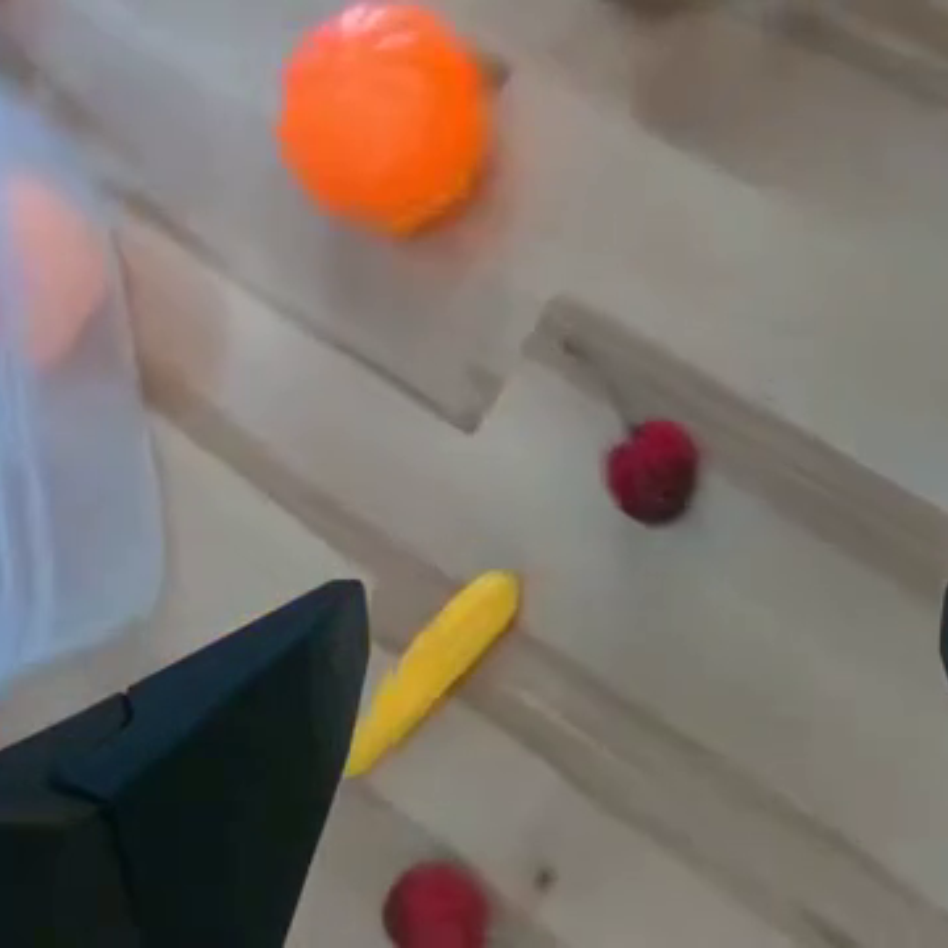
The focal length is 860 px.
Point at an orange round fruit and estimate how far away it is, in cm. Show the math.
Position in the image: (383, 130)
Endpoints: (280, 118), (488, 118)
Apparent size = 488 - 280 = 208 px
Actual size ~ 4.9 cm
Distance = focal length * actual size / apparent size = 860 * 4.9 / 208 = 20.3 cm
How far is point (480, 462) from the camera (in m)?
0.216
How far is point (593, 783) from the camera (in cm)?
20.1
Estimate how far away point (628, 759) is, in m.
0.200
